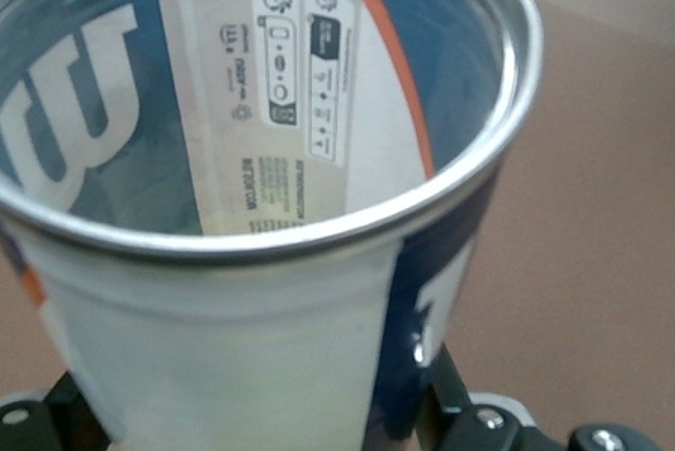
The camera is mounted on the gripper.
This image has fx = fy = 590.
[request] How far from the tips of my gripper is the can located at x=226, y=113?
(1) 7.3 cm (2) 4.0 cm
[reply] (1) 7.3 cm
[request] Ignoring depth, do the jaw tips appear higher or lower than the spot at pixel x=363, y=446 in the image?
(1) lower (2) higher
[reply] (2) higher
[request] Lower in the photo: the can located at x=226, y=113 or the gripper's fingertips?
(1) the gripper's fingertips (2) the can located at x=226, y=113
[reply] (1) the gripper's fingertips
